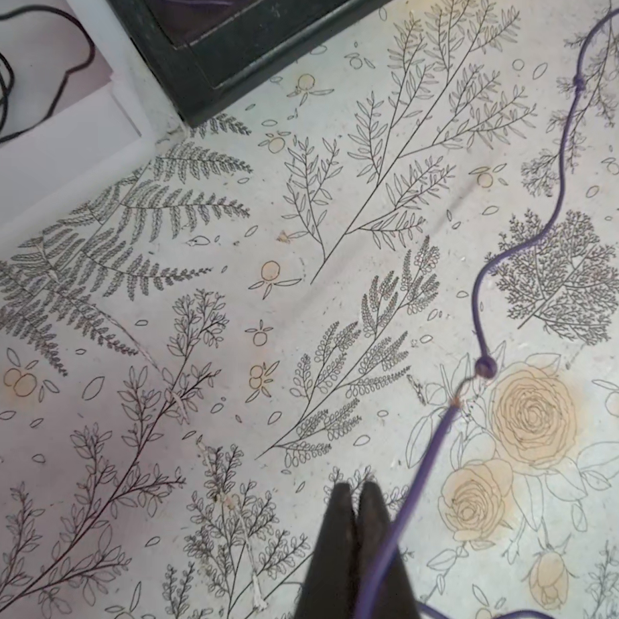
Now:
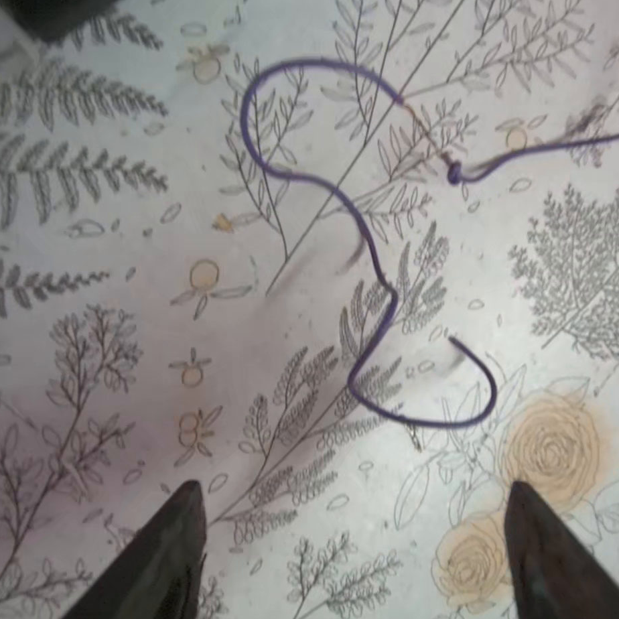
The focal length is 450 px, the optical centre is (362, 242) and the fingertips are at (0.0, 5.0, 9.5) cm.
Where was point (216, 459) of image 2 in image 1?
[273, 400]
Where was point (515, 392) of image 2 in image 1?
[498, 363]
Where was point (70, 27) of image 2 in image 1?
[202, 122]
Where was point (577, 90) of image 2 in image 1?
[527, 146]
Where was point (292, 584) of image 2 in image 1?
[327, 504]
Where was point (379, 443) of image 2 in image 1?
[392, 396]
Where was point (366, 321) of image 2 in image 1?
[381, 304]
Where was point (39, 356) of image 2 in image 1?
[165, 320]
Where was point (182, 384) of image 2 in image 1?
[253, 344]
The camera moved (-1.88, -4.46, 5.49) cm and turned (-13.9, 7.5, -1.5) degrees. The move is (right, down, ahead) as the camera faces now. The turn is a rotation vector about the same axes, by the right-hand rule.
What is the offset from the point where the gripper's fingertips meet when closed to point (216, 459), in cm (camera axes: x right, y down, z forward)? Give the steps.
Match in image 1: (273, 400)
Lens distortion: small
With the camera's turn undone = (273, 400) rotated by (13.9, -7.5, 1.5) degrees = (213, 285)
Parallax in y = 285 - 459 = -174 px
Pixels from centre = 285 - 242 = 43 px
Depth = (focal length × move down - pixels from centre × move ahead) / parallax = (450 × (-4.46) - 43 × 5.49) / (-174) = (-2007 - 236.07) / (-174) = -2243.07 / (-174) = 12.9 cm
Right of the camera ≈ -4.2 cm
Down from the camera ≈ 5.8 cm
From the fingertips = (right, down, depth) - fingertips = (-4.2, 5.8, 12.9) - (0.0, 5.0, 9.5) = (-4.2, 0.8, 3.4) cm
Would the fingertips close on that exact spot? no
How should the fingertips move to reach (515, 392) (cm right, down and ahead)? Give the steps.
Match in image 1: (498, 363)
Lens distortion: small
With the camera's turn undone = (498, 363) rotated by (13.9, -7.5, 1.5) degrees = (430, 252)
Parallax in y = 252 - 392 = -140 px
Pixels from centre = 252 - 242 = 10 px
Depth = (focal length × move down - pixels from centre × move ahead) / parallax = (450 × (-4.46) - 10 × 5.49) / (-140) = (-2007 - 54.9) / (-140) = -2061.9 / (-140) = 14.7 cm
Right of the camera ≈ 5.0 cm
Down from the camera ≈ 4.6 cm
From the fingertips = (right, down, depth) - fingertips = (5.0, 4.6, 14.7) - (0.0, 5.0, 9.5) = (5.0, -0.4, 5.2) cm
Would the fingertips close on that exact spot? no
